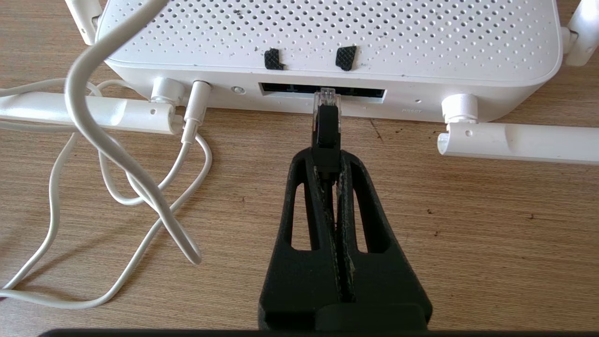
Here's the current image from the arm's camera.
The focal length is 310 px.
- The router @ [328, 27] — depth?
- Approximately 12.5 cm
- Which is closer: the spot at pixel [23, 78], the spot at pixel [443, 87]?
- The spot at pixel [443, 87]
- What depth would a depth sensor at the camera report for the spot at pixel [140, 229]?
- Approximately 15.7 cm
